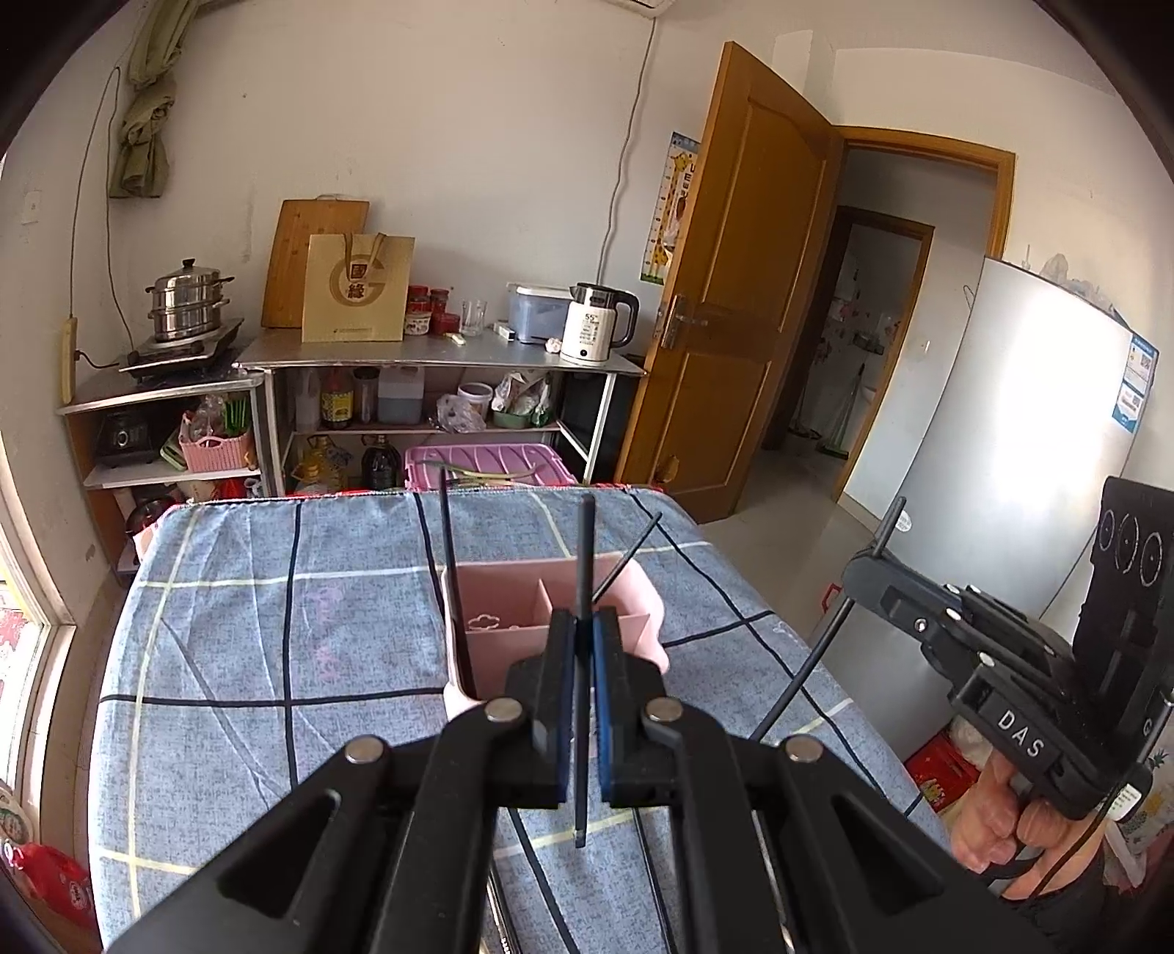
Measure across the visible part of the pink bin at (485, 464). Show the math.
Physical size ≈ 54.1 cm
Edge pixels: (405, 469), (563, 463)
Size in the image = √((563 − 405)² + (469 − 463)²) = 158 px
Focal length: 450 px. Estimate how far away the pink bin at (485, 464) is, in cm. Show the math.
Depth = focal length × physical size / size in the image = 450 × 54.1 / 158 = 154.1 cm
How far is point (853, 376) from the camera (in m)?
3.408
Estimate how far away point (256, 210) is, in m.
0.935
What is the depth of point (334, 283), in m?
1.006
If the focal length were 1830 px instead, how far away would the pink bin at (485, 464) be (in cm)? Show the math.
Depth = focal length × physical size / size in the image = 1830 × 54.1 / 158 = 626.6 cm
